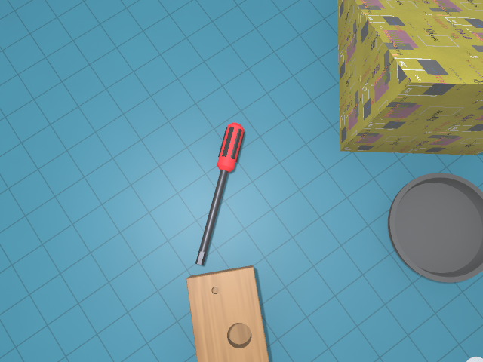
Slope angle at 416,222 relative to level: 0°
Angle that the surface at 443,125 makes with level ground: 90°
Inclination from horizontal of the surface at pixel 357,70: 90°
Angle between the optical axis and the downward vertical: 10°
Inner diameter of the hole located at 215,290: 0.005 m
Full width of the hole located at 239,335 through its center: 0.017 m
